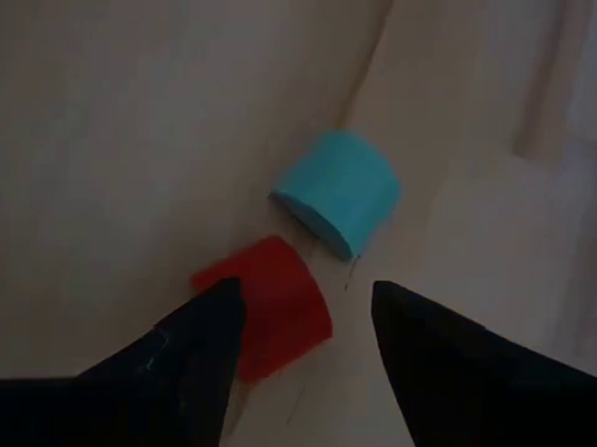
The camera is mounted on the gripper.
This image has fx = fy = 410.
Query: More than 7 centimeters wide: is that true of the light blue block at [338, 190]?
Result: no
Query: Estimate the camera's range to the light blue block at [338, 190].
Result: 12.2 centimeters
